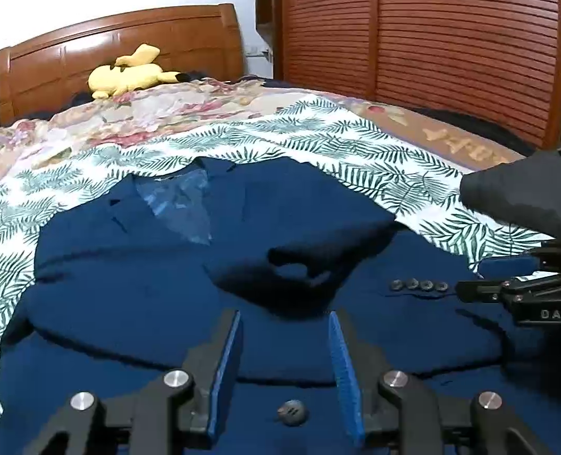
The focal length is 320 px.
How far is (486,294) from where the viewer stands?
0.19m

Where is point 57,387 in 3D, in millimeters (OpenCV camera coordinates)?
(-176, 124, 183)

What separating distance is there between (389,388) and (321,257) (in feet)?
0.61

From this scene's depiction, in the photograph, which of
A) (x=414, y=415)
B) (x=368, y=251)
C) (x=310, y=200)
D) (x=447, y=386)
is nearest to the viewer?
(x=414, y=415)

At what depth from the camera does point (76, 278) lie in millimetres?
281

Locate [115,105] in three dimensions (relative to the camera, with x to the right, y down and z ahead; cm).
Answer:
(-74.0, -55.3, 122.9)

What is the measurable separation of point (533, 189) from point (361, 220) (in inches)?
10.58

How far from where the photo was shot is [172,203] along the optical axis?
17.69 inches

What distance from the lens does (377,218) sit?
344 millimetres

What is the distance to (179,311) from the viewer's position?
0.26 metres

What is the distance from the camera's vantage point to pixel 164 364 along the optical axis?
211 millimetres

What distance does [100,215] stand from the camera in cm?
41.7

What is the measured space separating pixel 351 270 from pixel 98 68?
1.63 metres

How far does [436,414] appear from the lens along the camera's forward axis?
0.06 m

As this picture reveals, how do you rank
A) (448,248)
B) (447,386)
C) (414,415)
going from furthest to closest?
(448,248) > (447,386) > (414,415)

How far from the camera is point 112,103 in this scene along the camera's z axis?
1.23 metres

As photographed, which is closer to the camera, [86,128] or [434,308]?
[434,308]

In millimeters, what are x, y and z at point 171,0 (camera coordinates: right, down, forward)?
(-649, -1344, 1455)

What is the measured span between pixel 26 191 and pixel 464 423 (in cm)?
79.4

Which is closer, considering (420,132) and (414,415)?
(414,415)

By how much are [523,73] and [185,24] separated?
5.523 feet

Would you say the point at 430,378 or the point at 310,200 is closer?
the point at 430,378

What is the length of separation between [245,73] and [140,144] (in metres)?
1.41
